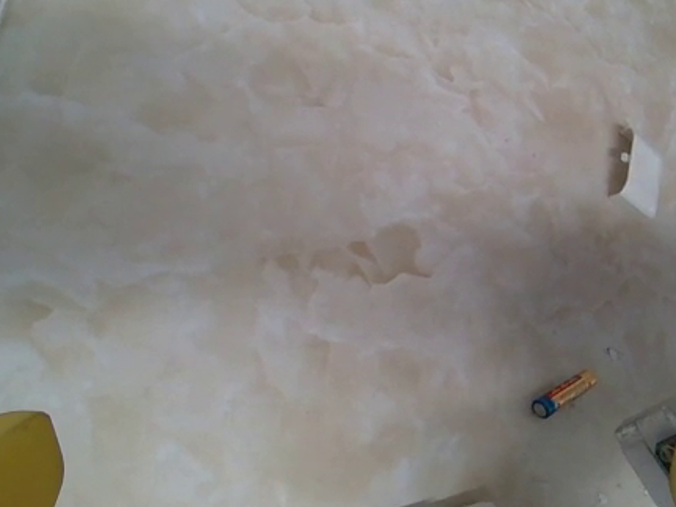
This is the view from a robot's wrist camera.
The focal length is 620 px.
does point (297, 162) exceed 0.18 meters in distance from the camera Yep
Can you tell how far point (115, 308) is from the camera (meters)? 0.22 meters
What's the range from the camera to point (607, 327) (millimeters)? 353 millimeters
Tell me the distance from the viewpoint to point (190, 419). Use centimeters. 23 centimeters
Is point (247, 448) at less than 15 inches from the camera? Yep
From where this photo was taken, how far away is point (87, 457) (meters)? 0.21 meters
